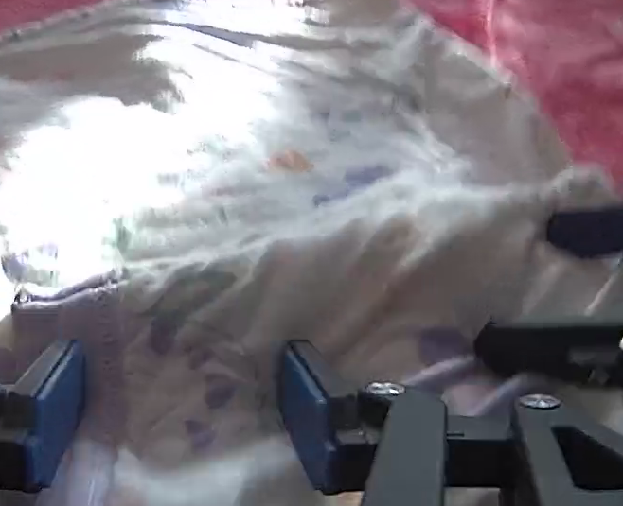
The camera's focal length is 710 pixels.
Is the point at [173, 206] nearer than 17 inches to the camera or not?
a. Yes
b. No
a

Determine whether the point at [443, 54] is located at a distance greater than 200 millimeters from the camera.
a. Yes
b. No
a

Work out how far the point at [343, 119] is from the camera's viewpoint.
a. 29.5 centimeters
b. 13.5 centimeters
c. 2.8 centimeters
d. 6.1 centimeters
a

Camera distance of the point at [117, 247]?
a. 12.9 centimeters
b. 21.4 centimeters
b

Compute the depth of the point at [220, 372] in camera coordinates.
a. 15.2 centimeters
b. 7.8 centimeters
a

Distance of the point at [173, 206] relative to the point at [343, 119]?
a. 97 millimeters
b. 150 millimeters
a

